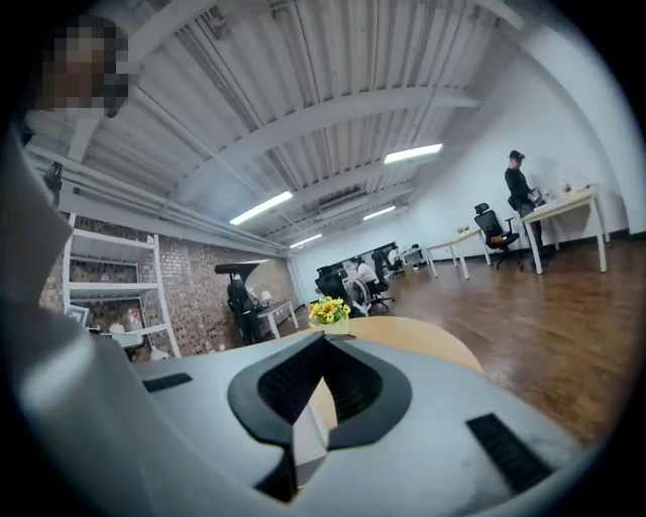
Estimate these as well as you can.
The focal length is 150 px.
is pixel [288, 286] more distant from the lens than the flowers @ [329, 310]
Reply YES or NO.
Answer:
YES
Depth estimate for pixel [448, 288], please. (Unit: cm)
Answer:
It's 232 cm away.
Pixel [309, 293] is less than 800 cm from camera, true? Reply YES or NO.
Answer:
YES
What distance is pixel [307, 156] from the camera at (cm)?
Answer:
Pixel [307, 156] sits about 238 cm away.
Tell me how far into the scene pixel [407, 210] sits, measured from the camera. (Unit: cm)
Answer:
I'd say 508 cm.
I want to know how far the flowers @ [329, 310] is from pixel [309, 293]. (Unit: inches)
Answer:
roughly 204 in
